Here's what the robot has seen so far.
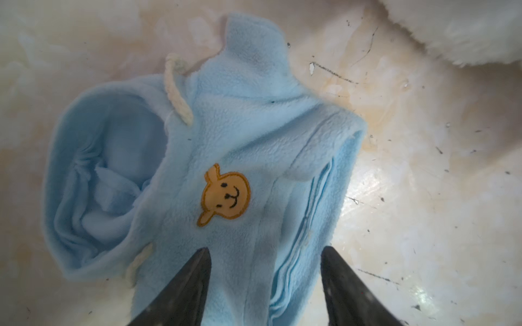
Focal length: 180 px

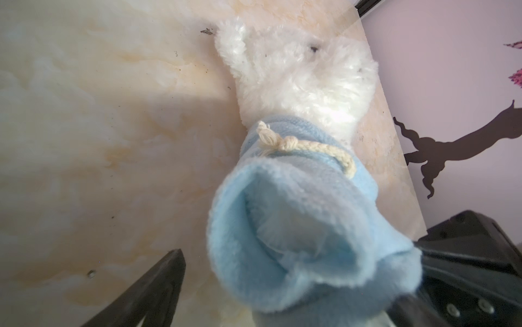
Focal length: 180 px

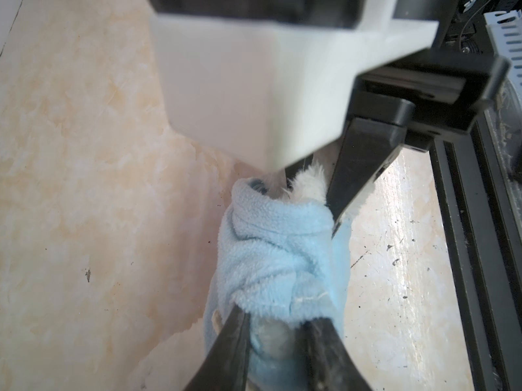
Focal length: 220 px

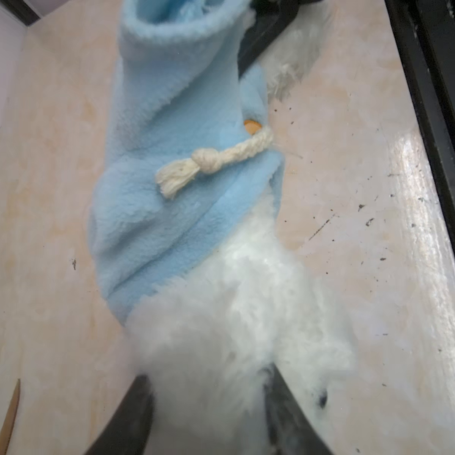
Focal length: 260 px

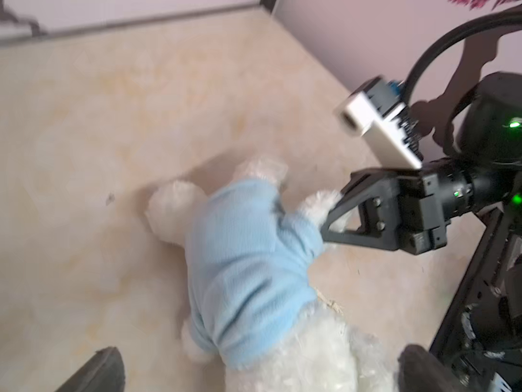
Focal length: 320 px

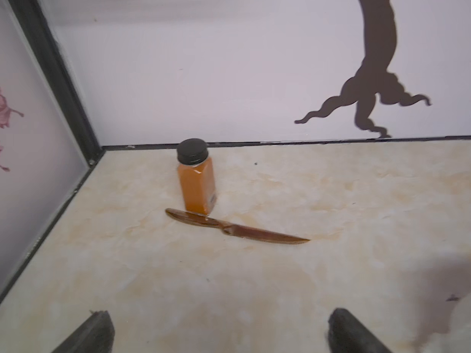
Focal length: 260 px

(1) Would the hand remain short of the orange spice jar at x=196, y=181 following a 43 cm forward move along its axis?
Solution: No
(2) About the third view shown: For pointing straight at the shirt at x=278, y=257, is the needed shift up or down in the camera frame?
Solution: Up
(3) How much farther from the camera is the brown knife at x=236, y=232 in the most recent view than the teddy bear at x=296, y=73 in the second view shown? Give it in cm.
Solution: 22.5 cm
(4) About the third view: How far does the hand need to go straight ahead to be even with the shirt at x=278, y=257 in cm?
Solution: 0.8 cm
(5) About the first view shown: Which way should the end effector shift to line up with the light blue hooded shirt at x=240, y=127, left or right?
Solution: Left
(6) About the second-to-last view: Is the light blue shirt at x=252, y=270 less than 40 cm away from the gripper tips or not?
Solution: Yes
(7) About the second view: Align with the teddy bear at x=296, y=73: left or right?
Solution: Right
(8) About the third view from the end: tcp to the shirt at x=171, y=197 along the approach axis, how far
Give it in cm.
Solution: 1.8 cm
